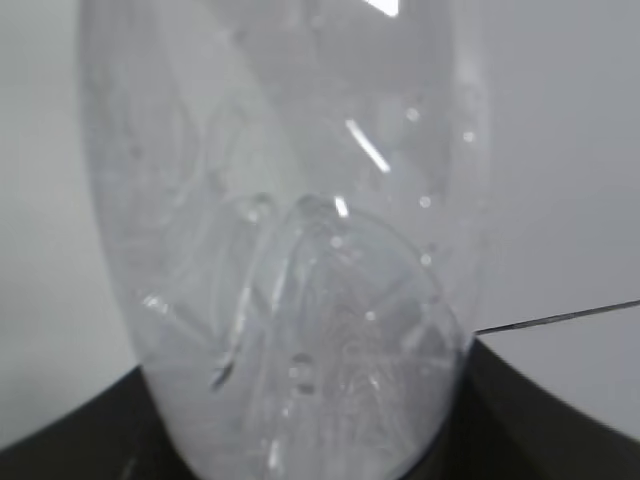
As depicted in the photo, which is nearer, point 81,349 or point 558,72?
point 81,349

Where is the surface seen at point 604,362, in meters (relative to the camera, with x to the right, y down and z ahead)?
(0.214, 0.107, 0.375)

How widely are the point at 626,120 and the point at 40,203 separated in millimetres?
399

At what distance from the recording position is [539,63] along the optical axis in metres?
0.39

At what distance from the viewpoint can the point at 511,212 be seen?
15.53 inches

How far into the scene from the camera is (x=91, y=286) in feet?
0.92

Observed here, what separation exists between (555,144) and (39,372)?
37.6cm

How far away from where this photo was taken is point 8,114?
252 millimetres

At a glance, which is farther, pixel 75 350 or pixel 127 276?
pixel 127 276

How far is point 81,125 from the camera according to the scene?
30.9 cm

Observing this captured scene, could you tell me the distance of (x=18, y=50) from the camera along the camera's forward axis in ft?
0.89

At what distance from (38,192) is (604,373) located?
0.40 metres

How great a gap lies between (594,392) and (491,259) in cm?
12.4

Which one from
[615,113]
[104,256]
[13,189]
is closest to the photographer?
[13,189]

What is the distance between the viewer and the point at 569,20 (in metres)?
0.38

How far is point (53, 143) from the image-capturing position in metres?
0.28

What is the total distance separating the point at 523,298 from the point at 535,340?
1.32 inches

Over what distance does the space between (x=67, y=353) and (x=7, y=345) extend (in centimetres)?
3.4

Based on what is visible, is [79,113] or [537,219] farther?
[537,219]

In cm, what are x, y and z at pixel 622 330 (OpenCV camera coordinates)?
(22.7, 8.2, 37.4)

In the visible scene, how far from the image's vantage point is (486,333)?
39.5 centimetres

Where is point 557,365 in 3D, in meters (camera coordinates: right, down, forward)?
(0.182, 0.111, 0.383)

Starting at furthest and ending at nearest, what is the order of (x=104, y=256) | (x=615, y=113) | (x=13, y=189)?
(x=615, y=113), (x=104, y=256), (x=13, y=189)
